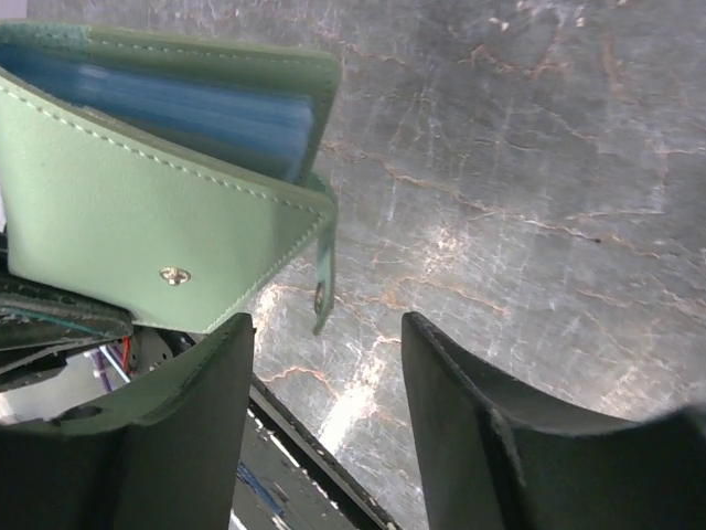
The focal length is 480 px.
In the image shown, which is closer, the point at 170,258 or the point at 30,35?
the point at 30,35

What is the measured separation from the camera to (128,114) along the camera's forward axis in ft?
0.334

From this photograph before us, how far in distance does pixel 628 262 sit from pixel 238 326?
0.564 ft

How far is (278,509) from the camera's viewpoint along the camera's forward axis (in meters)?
0.391

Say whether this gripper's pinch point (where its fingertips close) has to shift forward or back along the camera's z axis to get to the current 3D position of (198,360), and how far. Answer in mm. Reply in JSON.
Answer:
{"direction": "back", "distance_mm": 49}

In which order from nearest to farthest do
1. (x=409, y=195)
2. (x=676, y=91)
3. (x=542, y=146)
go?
(x=676, y=91), (x=542, y=146), (x=409, y=195)

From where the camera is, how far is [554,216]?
0.223 metres

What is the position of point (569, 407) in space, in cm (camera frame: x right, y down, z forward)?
(3.6, 2.4, 8.0)

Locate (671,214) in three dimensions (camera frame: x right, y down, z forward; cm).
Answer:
(12.9, -2.0, 19.8)

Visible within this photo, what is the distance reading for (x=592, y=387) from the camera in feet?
0.755

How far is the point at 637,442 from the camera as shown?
1.66 inches

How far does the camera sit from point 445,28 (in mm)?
232

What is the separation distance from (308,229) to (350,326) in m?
0.194

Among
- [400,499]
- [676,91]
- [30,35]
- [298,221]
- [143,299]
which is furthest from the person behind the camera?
[400,499]

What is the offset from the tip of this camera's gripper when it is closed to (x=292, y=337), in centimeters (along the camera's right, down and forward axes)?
(-3.6, 3.4, 19.2)

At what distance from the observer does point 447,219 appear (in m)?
0.253

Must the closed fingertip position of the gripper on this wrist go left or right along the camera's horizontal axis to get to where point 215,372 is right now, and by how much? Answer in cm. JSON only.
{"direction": "left", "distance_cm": 2.2}

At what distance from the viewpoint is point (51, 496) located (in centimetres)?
4.8

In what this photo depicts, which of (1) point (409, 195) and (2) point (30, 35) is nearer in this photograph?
(2) point (30, 35)

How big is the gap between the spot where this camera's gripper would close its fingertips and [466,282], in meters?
0.126

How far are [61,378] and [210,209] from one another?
0.621 metres

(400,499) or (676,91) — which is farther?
(400,499)

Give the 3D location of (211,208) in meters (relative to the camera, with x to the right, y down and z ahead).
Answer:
(-0.034, -0.013, 0.112)

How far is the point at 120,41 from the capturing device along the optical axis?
0.312 feet

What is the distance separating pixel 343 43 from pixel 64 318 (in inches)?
7.94

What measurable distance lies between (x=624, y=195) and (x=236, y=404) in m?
0.180
